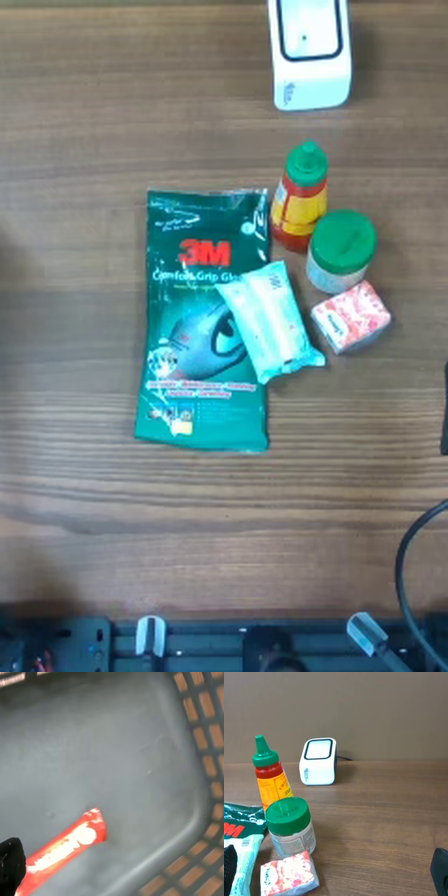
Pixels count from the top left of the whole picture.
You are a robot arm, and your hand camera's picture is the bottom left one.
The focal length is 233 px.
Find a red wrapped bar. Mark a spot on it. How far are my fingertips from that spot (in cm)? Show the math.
Where the fingertips would meet: at (134, 849), depth: about 9.5 cm
Red wrapped bar: at (62, 849), depth: about 20.6 cm
Forward = object depth - fingertip depth = 20.6 - 9.5 = 11.1 cm
Right of the fingertips: about -6.6 cm
Down from the fingertips: about 3.9 cm
Straight-line distance = sqrt(forward^2 + right^2 + down^2) = sqrt(11.1^2 + (-6.6)^2 + 3.9^2) = 13.5 cm
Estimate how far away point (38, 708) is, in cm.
20.5
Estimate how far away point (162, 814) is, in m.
0.269
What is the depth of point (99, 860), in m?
0.237
